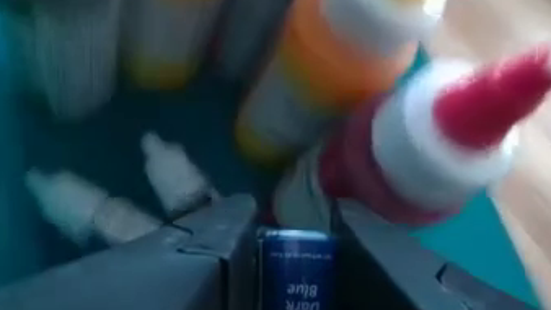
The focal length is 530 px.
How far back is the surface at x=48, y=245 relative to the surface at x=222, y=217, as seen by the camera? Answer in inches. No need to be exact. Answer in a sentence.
It's 3 inches deeper.
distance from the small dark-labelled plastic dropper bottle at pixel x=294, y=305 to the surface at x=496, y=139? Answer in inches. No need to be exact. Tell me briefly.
2 inches
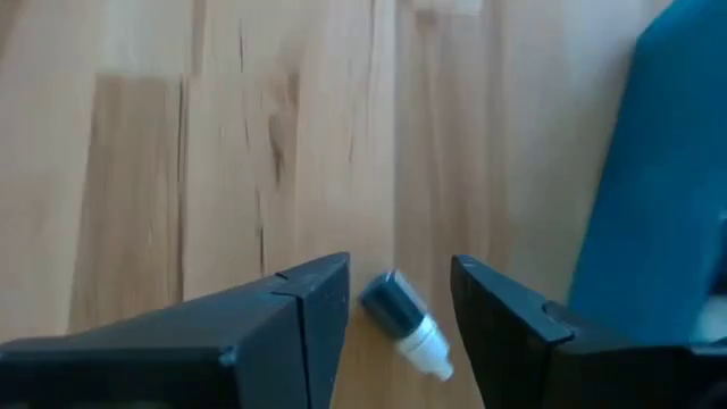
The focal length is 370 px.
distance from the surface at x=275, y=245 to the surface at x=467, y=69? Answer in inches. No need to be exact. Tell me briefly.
5 inches
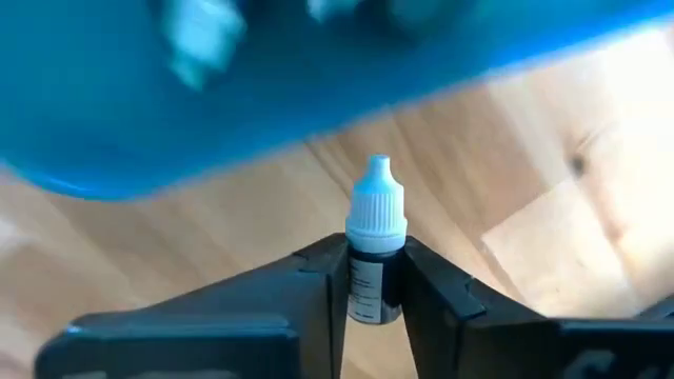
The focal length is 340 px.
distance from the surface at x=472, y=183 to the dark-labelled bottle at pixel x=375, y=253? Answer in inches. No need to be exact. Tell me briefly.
3 inches
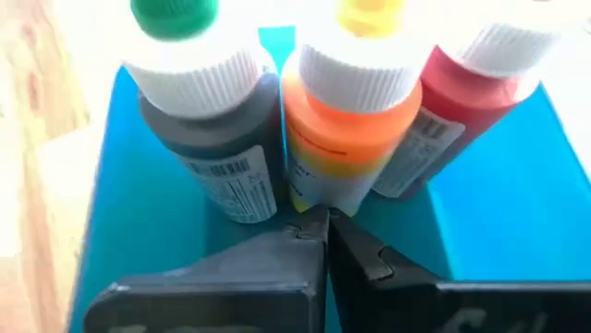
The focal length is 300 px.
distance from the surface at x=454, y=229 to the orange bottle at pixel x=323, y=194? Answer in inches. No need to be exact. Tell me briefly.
3 inches
